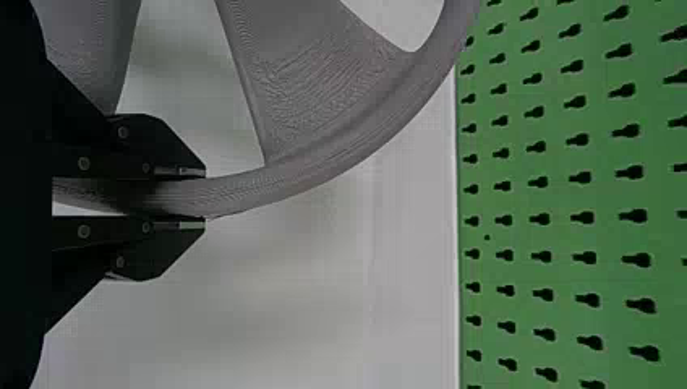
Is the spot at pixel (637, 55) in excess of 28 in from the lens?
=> no
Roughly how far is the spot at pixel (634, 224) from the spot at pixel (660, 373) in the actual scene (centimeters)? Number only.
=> 15.8
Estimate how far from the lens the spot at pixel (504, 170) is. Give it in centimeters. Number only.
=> 51.4
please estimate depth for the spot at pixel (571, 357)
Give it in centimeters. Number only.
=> 42.7
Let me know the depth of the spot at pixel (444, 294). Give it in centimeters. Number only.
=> 52.9
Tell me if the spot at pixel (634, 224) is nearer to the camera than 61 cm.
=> yes
